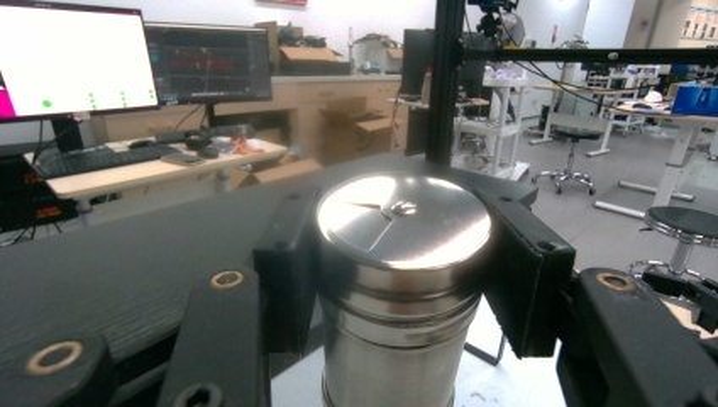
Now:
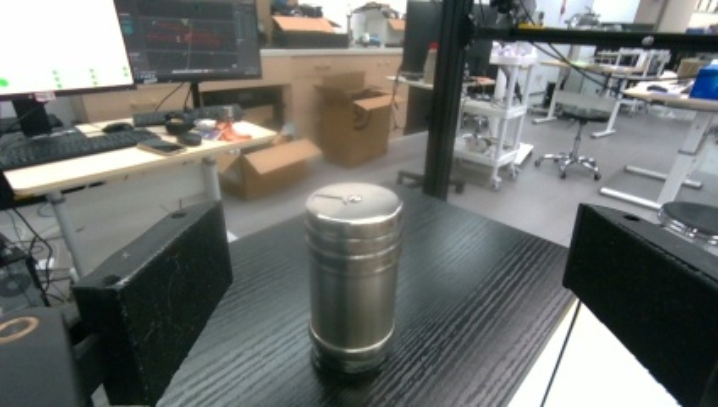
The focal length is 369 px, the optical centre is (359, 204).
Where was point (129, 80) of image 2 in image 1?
[154, 102]
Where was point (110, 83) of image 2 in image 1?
[138, 104]
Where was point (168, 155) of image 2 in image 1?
[189, 165]
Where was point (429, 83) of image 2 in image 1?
[426, 104]
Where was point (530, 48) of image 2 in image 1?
[521, 70]
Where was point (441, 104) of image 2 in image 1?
[436, 119]
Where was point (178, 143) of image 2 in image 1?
[198, 156]
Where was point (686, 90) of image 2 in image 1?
[669, 107]
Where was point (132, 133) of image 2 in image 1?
[156, 148]
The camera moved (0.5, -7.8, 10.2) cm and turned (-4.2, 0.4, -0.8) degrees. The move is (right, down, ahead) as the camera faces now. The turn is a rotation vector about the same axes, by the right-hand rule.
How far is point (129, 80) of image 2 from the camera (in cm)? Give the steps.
Same point in image 1: (154, 102)
Lens distortion: small
With the camera's turn undone = (154, 102) rotated by (4.2, -0.4, 0.8) degrees = (147, 69)
Shift in x = 147 - 129 = 18 px
Pixels from centre = 147 - 359 = -212 px
Depth = (focal length * move right - pixels from centre * move ahead) / shift = (369 * 0.5 - (-212) * 10.2) / 18 = (184.5 - (-2162.4)) / 18 = 2346.9 / 18 = 130.4 cm
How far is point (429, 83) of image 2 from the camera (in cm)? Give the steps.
Same point in image 1: (426, 104)
Lens distortion: small
With the camera's turn undone = (426, 104) rotated by (4.2, -0.4, 0.8) degrees = (426, 75)
Shift in y = 75 - 83 = -8 px, too small to triangulate
Depth: about 197.3 cm
